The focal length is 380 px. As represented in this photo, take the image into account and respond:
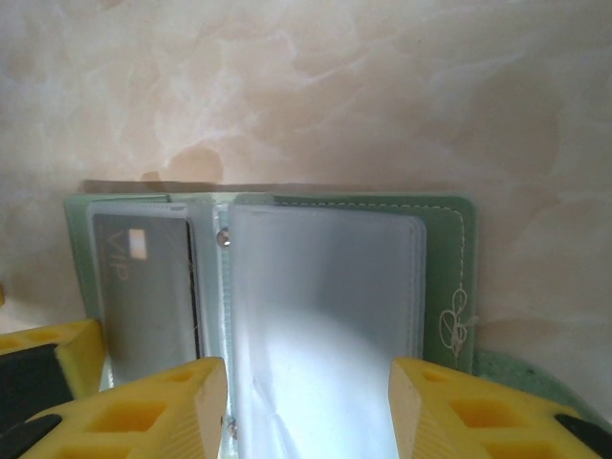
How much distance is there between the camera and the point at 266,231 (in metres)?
0.119

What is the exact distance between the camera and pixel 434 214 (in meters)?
0.100

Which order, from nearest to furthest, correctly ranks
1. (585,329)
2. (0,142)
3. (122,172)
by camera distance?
(585,329)
(122,172)
(0,142)

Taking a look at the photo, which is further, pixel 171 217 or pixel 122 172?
pixel 122 172

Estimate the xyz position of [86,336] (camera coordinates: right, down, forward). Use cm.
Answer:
(-8.6, 4.0, 14.6)

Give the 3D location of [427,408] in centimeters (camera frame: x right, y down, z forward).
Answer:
(2.2, 3.1, 6.6)

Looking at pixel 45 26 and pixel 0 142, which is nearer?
pixel 45 26

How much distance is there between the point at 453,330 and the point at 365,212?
0.131ft

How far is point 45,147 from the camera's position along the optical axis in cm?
17.4

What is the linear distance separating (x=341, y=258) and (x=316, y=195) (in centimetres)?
2.1

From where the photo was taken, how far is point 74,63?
157mm

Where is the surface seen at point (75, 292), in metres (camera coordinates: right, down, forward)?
(-0.111, 0.028, 0.180)

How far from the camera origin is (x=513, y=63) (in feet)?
0.287

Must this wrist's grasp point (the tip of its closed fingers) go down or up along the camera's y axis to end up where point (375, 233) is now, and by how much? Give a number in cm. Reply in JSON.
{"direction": "up", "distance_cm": 3.5}

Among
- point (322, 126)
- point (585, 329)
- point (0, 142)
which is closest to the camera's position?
point (585, 329)

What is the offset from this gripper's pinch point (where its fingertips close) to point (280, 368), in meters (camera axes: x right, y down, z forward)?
(-0.009, 0.009, 0.030)

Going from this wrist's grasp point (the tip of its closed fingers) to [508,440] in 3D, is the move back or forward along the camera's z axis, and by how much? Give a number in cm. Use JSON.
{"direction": "back", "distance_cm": 3.5}

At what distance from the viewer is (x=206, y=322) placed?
5.21 inches

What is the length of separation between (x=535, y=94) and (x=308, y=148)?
0.197 feet

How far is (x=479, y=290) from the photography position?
3.85 inches

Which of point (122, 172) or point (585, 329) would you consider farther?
point (122, 172)

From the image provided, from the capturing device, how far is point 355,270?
107 mm

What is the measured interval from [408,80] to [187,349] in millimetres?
115

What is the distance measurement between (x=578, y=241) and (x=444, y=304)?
0.035 meters

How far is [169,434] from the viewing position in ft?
0.199

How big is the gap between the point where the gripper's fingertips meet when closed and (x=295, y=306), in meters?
0.027

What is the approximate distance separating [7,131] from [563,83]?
23.3cm
